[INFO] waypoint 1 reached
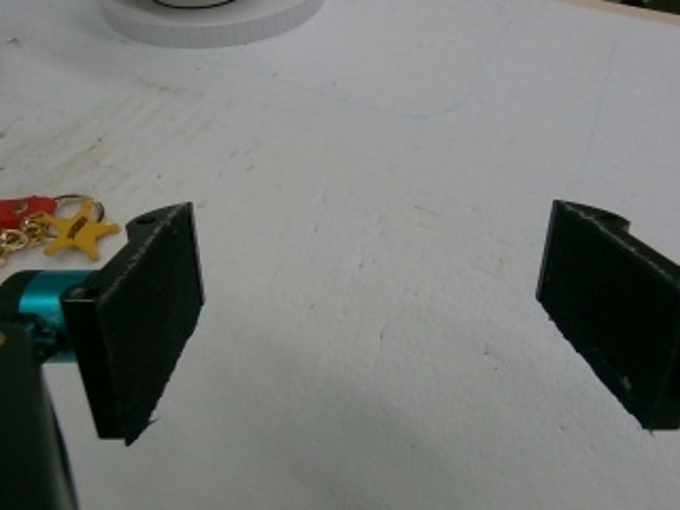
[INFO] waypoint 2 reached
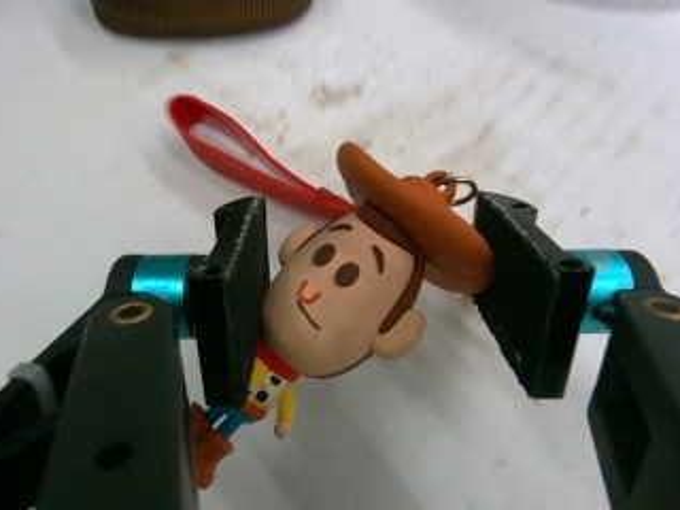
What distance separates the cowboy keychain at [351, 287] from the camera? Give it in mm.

93

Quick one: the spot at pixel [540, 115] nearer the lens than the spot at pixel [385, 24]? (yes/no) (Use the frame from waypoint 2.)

Yes

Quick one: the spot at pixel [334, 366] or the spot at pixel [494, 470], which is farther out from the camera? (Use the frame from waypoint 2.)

spot at pixel [494, 470]

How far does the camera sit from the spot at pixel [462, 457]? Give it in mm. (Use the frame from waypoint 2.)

120

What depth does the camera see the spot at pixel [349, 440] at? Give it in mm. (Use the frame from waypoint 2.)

121

